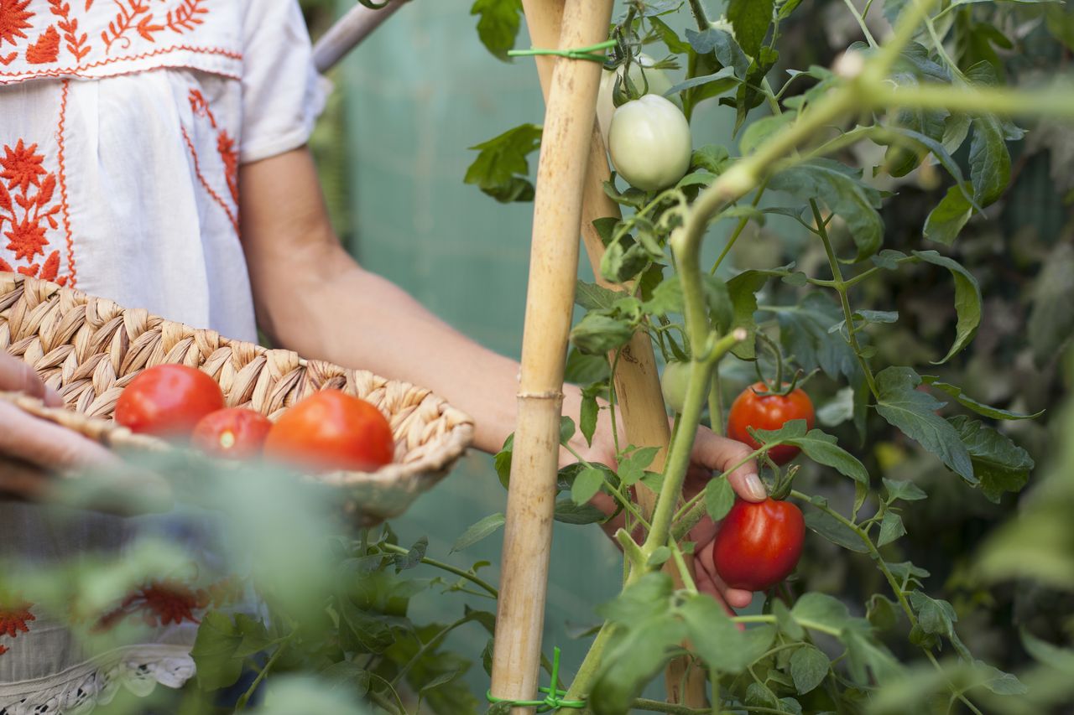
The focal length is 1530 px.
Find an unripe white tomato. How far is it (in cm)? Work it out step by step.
Position in the image: (650, 142)
Endpoints: (641, 96), (656, 189)
Size in pixels = √((656 - 641)² + (189 - 96)²) = 94 px
True size ≈ 6.4 cm
Distance = focal length × true size / size in pixels = 1530 × 6.4 / 94 = 104.2 cm
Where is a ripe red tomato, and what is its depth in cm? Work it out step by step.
Position in the image: (332, 434)
Endpoints: (268, 432), (391, 436)
Size in pixels = √((391 - 268)² + (436 - 432)²) = 123 px
True size ≈ 7.8 cm
Distance = focal length × true size / size in pixels = 1530 × 7.8 / 123 = 97.0 cm
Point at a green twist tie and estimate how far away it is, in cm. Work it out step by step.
Position in the image: (570, 53)
Endpoints: (507, 53), (614, 45)
Size in pixels = √((614 - 507)² + (53 - 45)²) = 107 px
True size ≈ 7.0 cm
Distance = focal length × true size / size in pixels = 1530 × 7.0 / 107 = 100.1 cm
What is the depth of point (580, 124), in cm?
100.3
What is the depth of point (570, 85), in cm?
100.3
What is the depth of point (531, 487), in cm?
102.3
